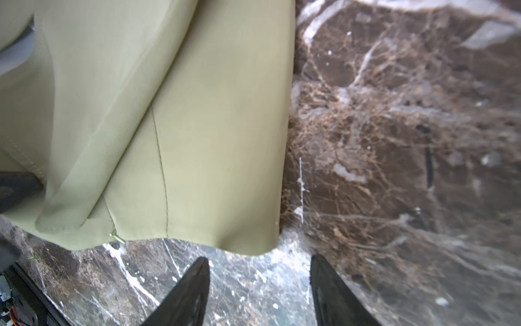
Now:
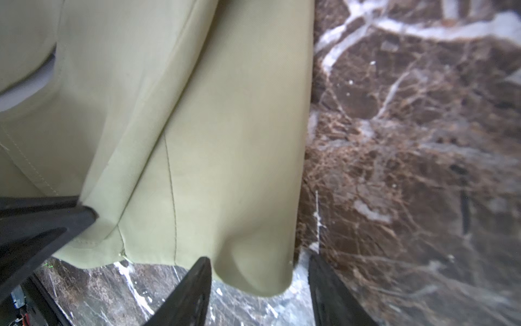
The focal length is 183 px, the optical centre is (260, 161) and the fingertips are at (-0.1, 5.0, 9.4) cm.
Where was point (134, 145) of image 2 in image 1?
[123, 116]
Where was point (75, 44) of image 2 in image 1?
[55, 15]
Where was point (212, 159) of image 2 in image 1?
[202, 131]
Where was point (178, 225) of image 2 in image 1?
[169, 198]
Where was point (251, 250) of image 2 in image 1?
[240, 218]
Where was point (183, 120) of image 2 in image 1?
[171, 94]
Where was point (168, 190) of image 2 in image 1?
[157, 166]
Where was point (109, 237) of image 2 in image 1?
[95, 218]
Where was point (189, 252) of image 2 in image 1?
[181, 223]
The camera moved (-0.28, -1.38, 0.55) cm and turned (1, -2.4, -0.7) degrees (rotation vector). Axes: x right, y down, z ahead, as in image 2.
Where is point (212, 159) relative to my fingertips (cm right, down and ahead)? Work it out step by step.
Match in image 1: (202, 131)
Lens distortion: small, but non-square pixels can throw off triangulation
Depth by eye ≈ 10.4 cm
Right of the camera = (x - centre x) · depth / focal length = (212 - 260) · 10.4 / 183 = -2.7 cm
Down from the camera = (y - centre y) · depth / focal length = (159 - 161) · 10.4 / 183 = -0.1 cm
Offset = (right, down, depth) - fingertips = (-2.7, -0.1, 10.4) - (-0.1, 5.0, 9.4) = (-2.6, -5.1, 1.0) cm
Between the fingers? no
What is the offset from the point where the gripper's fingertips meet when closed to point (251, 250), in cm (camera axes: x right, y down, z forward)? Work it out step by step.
Match in image 1: (240, 218)
Lens distortion: small
Corrected for the turn = (240, 218) rotated by (-1, 2.4, 0.7) degrees = (247, 221)
Shift in y = 221 - 250 = -29 px
Pixels from centre = 221 - 161 = 60 px
Depth = (focal length · move down - pixels from centre · move ahead) / shift = (183 · (-1.38) - 60 · 0.55) / (-29) = (-252.54 - 33) / (-29) = -285.54 / (-29) = 9.8 cm
Right of the camera ≈ -0.5 cm
Down from the camera ≈ 4.5 cm
Offset = (right, down, depth) - fingertips = (-0.5, 4.5, 9.8) - (-0.1, 5.0, 9.4) = (-0.4, -0.5, 0.4) cm
Between the fingers? maybe
